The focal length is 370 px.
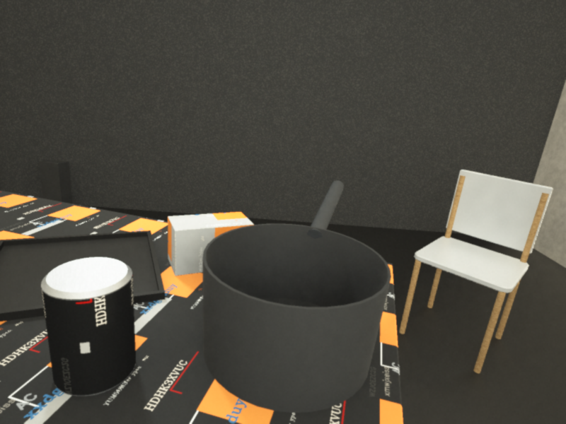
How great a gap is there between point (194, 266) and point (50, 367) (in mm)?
235

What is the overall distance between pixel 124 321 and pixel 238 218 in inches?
11.57

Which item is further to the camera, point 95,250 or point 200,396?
point 95,250

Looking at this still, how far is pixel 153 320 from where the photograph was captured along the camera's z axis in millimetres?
457

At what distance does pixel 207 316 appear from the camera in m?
0.37

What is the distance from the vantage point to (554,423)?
4.885 ft

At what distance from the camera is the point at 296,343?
31.9 cm

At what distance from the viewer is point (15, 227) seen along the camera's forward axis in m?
0.68

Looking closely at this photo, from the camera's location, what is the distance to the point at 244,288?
1.631 feet

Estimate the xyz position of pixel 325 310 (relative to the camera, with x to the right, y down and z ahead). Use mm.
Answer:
(35, 83, 310)

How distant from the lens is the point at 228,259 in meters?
0.46

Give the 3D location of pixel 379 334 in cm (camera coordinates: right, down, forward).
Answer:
(12.3, 15.7, 47.2)

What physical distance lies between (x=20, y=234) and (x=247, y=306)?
0.55 meters

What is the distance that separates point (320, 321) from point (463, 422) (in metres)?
1.51

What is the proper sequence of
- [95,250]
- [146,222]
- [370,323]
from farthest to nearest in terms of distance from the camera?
[146,222]
[95,250]
[370,323]

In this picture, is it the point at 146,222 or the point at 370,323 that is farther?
the point at 146,222

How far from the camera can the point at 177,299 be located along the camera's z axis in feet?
1.66

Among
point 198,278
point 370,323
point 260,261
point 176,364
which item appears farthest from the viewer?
point 198,278

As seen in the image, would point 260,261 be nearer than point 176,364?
No

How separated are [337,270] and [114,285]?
27.4 centimetres

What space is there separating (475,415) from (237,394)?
5.068ft

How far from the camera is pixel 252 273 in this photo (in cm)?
49.8

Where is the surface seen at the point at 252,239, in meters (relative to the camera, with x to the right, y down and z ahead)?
(-0.039, 0.036, 0.482)
